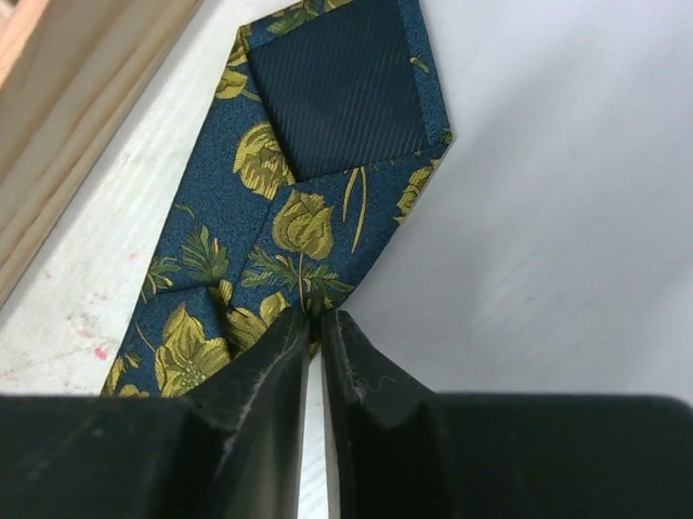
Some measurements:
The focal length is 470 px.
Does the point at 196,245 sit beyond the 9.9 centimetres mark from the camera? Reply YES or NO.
YES.
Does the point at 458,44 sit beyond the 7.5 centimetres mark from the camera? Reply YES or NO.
YES.
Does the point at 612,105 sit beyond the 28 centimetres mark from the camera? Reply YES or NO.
NO.
